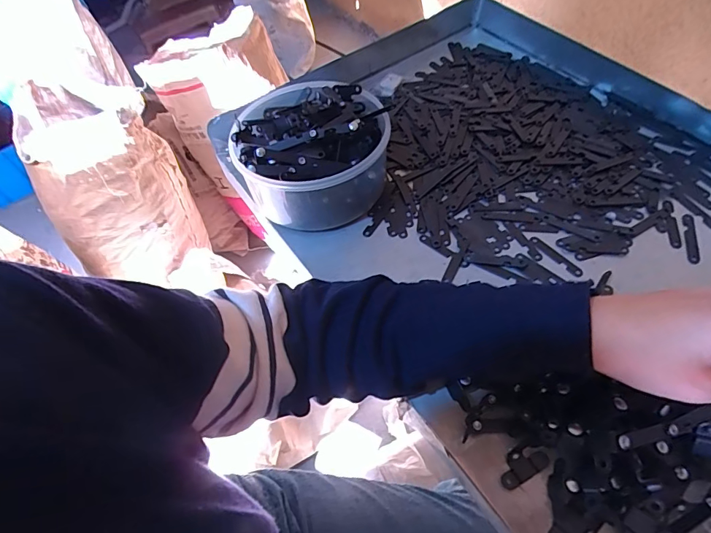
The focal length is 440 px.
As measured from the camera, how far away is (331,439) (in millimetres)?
1105

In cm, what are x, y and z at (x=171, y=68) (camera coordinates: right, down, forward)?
(-46.9, -50.2, 111.0)

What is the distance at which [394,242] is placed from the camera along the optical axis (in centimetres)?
41.0

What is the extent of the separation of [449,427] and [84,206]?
3.218ft

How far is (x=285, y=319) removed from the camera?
0.304m

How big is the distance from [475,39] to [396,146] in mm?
251

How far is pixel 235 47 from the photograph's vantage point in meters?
1.128

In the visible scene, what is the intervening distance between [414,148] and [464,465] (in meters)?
0.320

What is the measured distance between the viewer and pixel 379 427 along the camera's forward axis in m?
1.142

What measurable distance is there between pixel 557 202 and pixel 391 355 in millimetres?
236

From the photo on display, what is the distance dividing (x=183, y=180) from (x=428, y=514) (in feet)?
3.397

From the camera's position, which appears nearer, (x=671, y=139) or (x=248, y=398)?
(x=248, y=398)

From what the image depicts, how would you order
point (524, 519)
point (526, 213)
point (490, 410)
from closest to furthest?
point (524, 519) → point (490, 410) → point (526, 213)

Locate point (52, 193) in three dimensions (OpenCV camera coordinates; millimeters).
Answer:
(-679, -164, 977)

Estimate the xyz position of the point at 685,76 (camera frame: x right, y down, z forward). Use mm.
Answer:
(843, -485, 1114)

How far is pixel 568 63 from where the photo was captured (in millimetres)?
540

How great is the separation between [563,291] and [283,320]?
181mm

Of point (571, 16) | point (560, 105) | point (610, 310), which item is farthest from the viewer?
point (571, 16)

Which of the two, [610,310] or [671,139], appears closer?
[610,310]

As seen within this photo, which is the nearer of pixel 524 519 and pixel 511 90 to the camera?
pixel 524 519

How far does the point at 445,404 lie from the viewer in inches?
12.46

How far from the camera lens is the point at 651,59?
117.7 cm

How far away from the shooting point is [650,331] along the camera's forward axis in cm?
22.5
